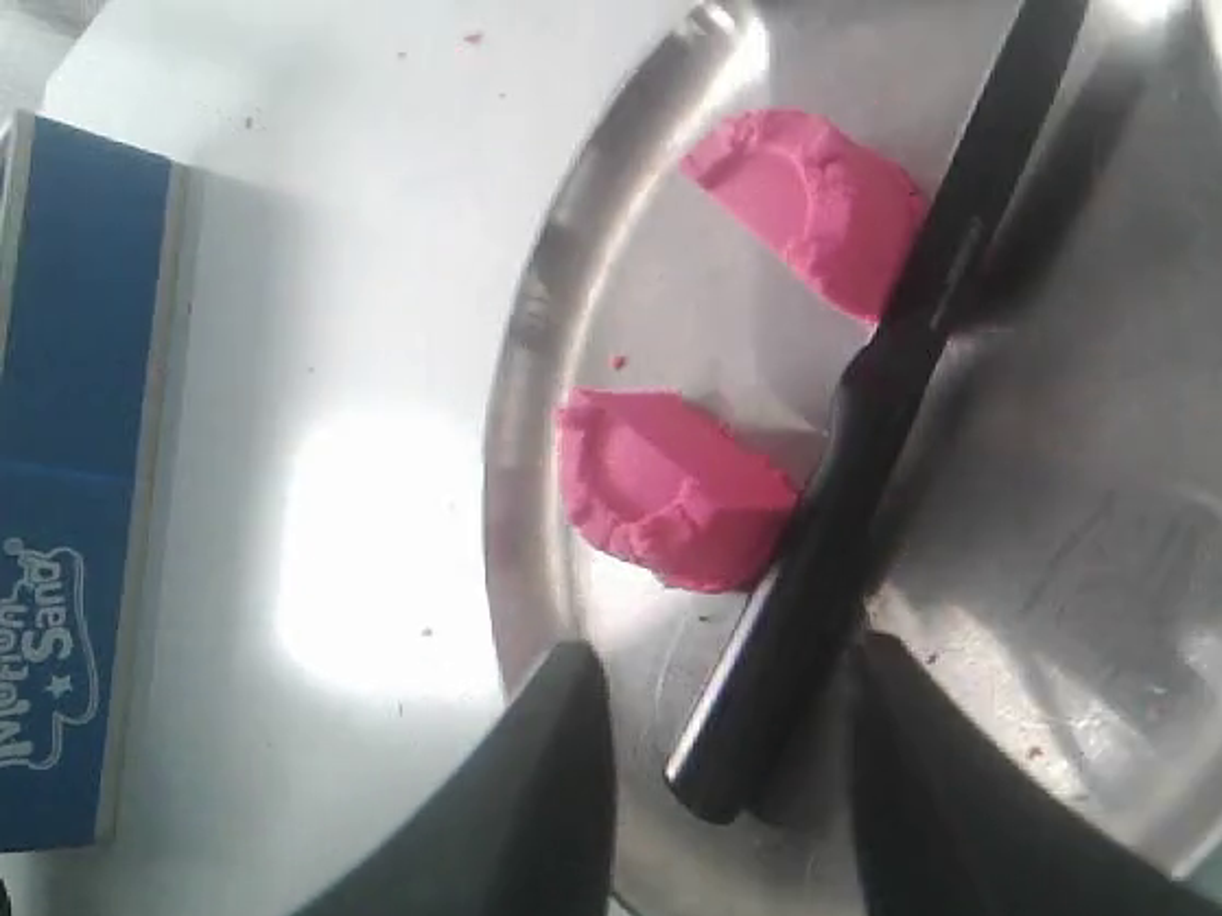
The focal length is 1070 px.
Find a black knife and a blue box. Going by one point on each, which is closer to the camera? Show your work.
Black knife: pixel (877, 416), depth ≈ 24.1 cm
Blue box: pixel (75, 482), depth ≈ 57.5 cm
Comparison: 24.1 < 57.5
Closer: black knife
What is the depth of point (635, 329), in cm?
32.8
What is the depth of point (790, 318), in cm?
28.3
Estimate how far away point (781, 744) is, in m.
0.26
